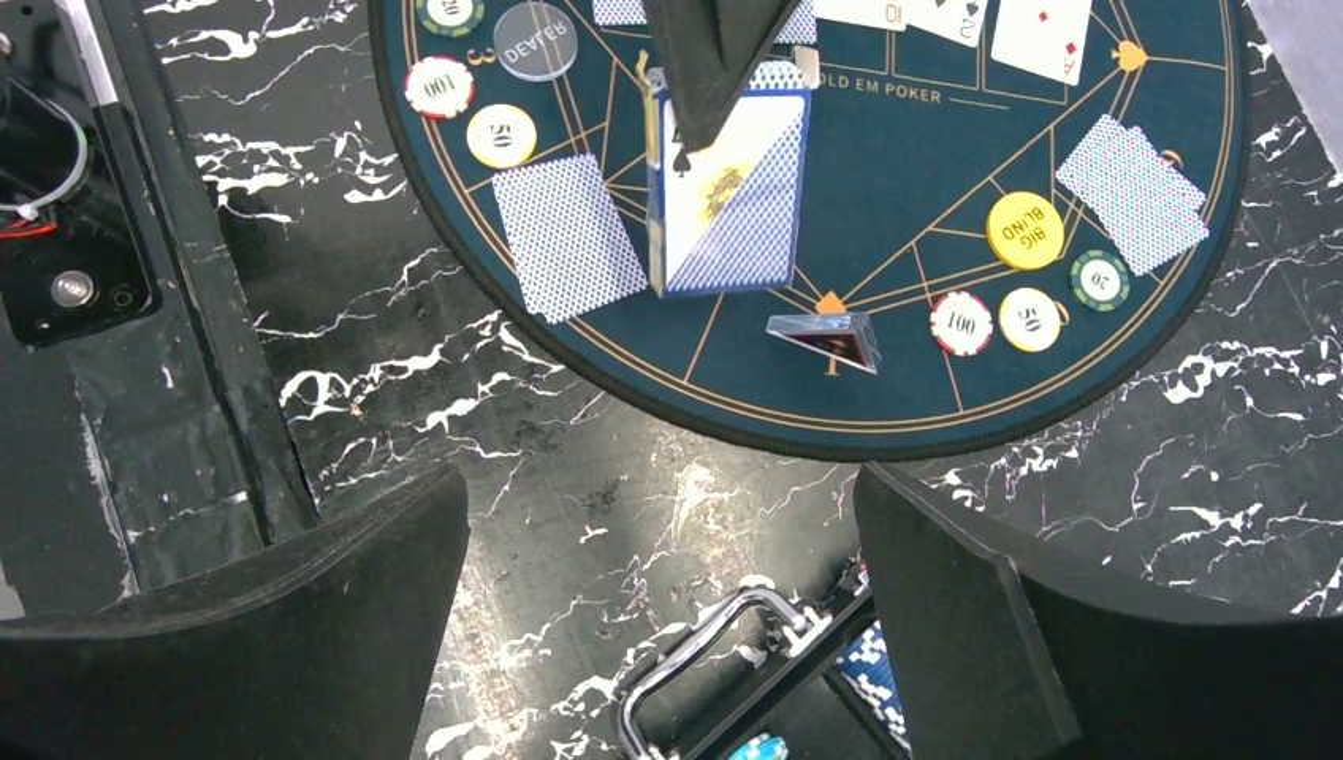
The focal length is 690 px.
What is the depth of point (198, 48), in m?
0.399
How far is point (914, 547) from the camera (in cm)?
11.2
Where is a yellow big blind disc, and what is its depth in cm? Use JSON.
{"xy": [1025, 230], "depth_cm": 43.2}
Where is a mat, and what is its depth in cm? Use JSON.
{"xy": [887, 398], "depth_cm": 40.8}
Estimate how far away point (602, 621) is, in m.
0.376
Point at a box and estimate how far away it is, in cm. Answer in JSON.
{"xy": [730, 190], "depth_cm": 30.5}
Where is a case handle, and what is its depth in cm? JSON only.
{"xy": [688, 646], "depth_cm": 37.1}
